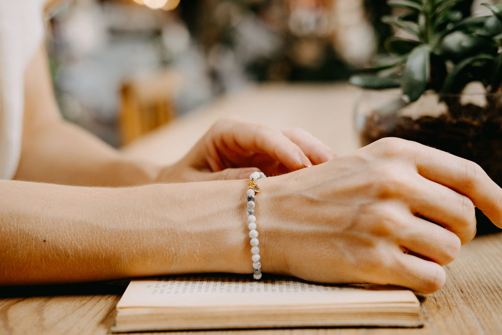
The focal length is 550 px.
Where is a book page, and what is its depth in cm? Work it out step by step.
Position in the image: (250, 293)
Edge pixels: (124, 293), (415, 297)
Apparent span = √((415 - 124)² + (297 - 293)²) = 291 px
True span ≈ 16.2 cm
Distance = focal length · true span / apparent span = 550 · 16.2 / 291 = 30.6 cm
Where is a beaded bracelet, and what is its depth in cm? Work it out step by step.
Position in the image: (253, 223)
Edge pixels: (253, 172), (256, 279)
Apparent span = √((256 - 253)² + (279 - 172)²) = 107 px
True span ≈ 6.3 cm
Distance = focal length · true span / apparent span = 550 · 6.3 / 107 = 32.4 cm
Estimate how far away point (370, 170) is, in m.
0.31
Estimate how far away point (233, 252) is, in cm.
32.6
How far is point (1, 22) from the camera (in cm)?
47.3
